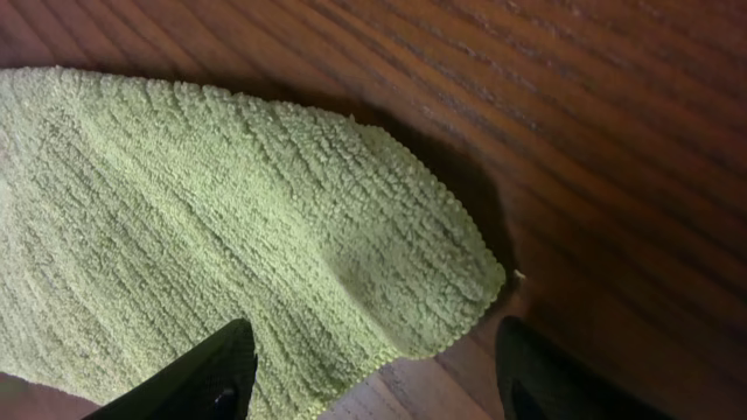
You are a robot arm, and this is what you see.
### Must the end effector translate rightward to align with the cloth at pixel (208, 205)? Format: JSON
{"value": false}

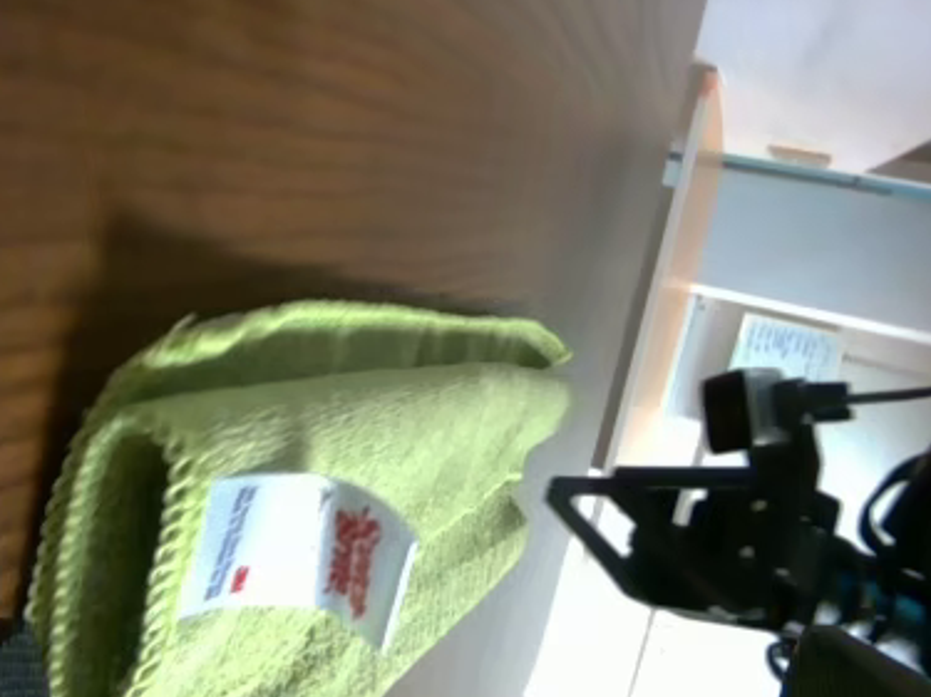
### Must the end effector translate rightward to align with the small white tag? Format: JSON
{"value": false}

